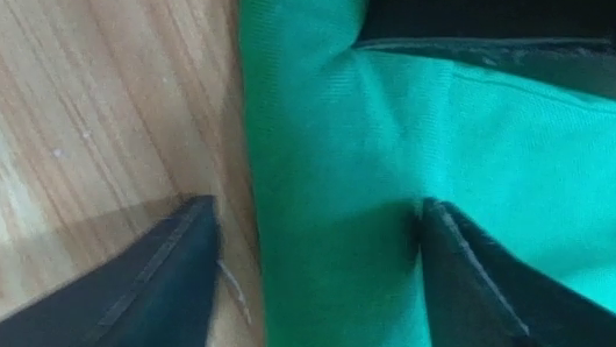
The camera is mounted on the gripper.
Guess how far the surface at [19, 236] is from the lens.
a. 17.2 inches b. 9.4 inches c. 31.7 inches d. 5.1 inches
d.

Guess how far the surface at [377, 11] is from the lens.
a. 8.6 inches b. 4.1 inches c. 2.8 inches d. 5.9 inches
d.

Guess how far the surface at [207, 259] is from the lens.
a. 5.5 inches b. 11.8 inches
a.

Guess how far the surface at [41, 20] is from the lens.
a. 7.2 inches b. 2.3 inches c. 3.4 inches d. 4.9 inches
d.

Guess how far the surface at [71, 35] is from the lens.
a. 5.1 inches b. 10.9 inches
a.

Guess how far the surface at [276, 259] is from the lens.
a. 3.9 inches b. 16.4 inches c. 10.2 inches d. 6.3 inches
d.

